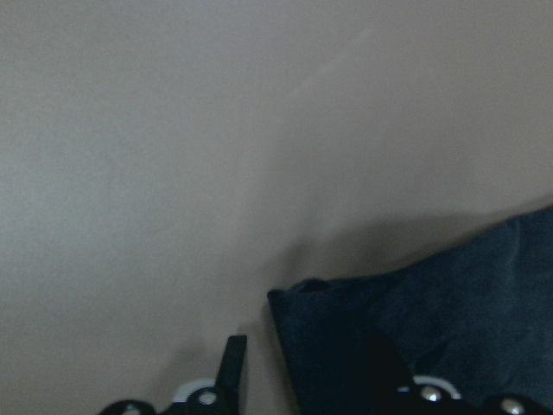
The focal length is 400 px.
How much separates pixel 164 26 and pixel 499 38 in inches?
7.06

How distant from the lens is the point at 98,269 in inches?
6.17

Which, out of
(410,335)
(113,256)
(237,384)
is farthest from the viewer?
(410,335)

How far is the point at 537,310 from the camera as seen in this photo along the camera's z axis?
0.199 meters

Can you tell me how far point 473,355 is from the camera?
0.188m

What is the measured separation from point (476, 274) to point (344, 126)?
0.097 m

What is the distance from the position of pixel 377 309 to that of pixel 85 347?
0.122m

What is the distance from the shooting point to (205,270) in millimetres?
168

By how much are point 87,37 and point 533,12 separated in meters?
0.240

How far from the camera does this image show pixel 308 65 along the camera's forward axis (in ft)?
0.613

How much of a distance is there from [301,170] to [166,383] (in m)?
0.104

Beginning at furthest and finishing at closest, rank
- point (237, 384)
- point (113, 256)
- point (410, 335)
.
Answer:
1. point (410, 335)
2. point (113, 256)
3. point (237, 384)

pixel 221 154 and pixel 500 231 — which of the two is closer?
pixel 221 154

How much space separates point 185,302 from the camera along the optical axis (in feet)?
0.540

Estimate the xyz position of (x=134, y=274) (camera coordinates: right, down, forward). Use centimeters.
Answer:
(-5.7, 2.6, 16.0)

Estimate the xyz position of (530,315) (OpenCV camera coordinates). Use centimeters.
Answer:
(12.5, 5.2, 19.7)

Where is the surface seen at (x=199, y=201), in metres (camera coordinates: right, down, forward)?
(-0.032, -0.004, 0.167)

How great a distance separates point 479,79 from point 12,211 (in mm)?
229

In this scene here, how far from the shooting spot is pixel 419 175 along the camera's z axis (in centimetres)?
19.7

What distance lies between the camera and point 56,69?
0.160 metres

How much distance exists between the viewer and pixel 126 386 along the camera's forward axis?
15.4cm

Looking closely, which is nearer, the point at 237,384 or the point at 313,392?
the point at 237,384
